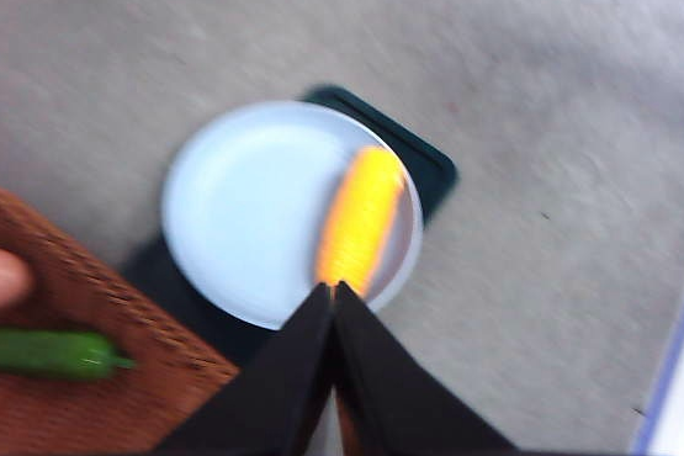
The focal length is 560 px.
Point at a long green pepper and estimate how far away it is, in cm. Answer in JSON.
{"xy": [27, 350], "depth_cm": 35.8}
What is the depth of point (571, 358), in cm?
43.7
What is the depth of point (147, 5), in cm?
60.2
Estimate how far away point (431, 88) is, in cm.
57.9
